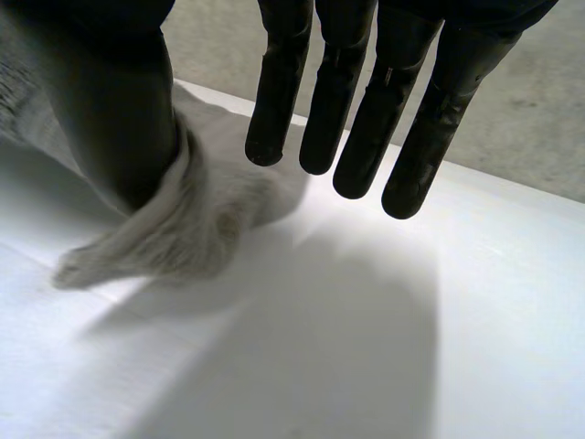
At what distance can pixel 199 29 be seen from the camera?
0.654 m

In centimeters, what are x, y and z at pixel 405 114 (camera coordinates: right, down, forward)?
(18.4, -16.1, 56.9)

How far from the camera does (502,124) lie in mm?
529

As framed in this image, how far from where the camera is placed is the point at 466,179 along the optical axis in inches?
19.54

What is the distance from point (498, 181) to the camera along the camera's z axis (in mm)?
528

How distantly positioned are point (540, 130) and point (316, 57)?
1.166 feet

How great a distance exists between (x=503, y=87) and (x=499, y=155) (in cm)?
9.9

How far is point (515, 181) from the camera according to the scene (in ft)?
1.781

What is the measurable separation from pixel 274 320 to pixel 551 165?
503mm

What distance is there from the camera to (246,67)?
2.114ft

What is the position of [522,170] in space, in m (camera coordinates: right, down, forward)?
(0.351, -0.069, 0.537)

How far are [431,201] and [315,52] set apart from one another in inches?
13.12

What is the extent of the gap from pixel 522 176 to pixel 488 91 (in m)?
0.138

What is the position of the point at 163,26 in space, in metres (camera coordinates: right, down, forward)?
(-0.240, -0.360, 0.679)

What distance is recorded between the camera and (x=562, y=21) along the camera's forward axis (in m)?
0.469

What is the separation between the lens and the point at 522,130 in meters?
0.522

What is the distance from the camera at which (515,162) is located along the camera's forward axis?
537 mm

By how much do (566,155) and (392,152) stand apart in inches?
9.58
